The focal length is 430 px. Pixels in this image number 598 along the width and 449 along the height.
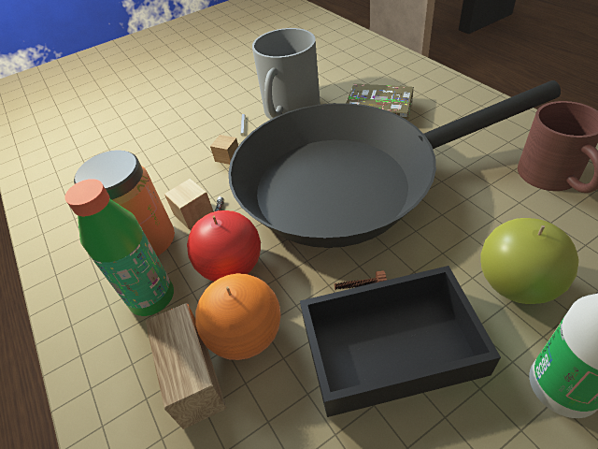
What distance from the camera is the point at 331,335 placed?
399mm

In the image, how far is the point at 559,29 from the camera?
2.383m

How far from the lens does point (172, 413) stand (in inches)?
13.10

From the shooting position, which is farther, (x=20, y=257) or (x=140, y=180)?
(x=20, y=257)

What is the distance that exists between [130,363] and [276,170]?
0.942 ft

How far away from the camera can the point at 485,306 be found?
0.406 meters

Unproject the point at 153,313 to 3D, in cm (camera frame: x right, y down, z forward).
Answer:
(-14.8, 9.1, 43.8)

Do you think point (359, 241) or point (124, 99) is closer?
point (359, 241)

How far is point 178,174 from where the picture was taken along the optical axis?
587 mm

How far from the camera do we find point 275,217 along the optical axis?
1.664ft

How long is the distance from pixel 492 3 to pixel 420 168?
7.950 ft

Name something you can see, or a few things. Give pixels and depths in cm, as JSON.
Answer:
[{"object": "block", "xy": [183, 368], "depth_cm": 34.3}, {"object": "cube", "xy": [189, 203], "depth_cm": 49.2}, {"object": "bottle", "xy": [120, 249], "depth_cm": 36.7}, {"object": "mug", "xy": [560, 152], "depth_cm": 45.8}]

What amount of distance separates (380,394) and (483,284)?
0.160 meters

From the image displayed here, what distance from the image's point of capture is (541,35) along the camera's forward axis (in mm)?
2362

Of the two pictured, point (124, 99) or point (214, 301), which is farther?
point (124, 99)

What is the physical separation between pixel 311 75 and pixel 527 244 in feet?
1.225

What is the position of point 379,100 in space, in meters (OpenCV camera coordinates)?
(0.115, -0.175, 0.611)

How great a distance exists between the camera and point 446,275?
0.396m
